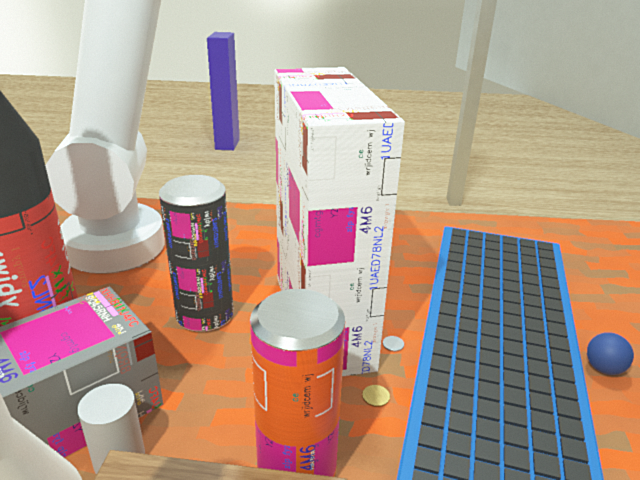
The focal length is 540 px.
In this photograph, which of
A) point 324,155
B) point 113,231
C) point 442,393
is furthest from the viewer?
point 113,231

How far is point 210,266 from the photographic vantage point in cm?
45.4

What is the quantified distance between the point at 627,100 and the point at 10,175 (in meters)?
4.145

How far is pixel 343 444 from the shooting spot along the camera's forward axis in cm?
38.8

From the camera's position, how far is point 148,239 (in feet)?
1.879

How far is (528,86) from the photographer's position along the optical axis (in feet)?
14.822

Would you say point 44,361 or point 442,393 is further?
point 442,393

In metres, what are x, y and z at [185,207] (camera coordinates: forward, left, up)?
(0.422, 0.105, 0.025)

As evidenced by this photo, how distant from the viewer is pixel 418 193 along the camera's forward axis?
2.800m

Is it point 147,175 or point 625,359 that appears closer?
point 625,359

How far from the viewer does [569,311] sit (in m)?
0.507

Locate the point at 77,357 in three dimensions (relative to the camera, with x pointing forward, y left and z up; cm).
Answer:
(35.3, 15.8, -7.6)

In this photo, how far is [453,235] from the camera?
62.4 centimetres

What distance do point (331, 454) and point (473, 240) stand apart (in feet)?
1.138

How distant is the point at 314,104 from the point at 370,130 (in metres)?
0.051

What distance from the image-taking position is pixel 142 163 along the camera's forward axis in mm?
576

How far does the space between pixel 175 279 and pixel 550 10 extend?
4.537m
